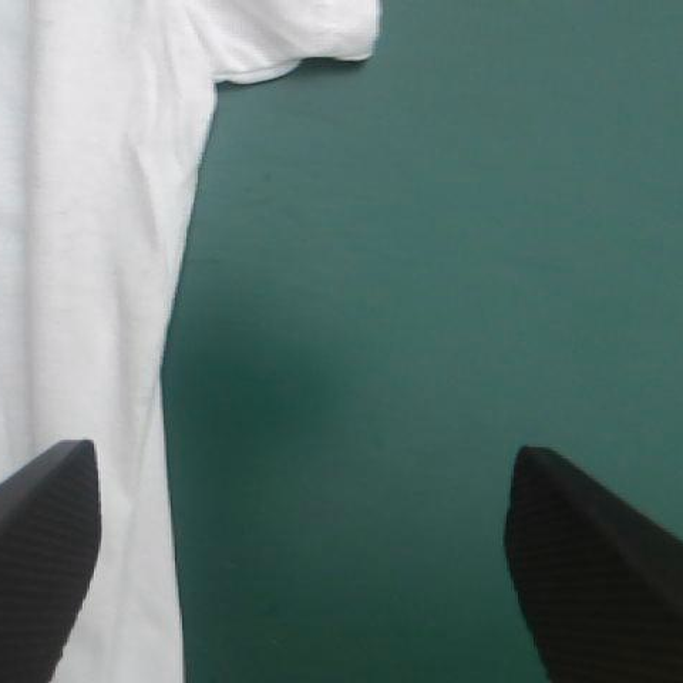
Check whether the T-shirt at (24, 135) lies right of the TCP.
No
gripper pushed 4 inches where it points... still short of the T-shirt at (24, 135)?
Yes
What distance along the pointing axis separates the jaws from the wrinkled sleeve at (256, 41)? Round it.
Still 17 centimetres.
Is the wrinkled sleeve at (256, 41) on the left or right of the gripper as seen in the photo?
I'd say left.
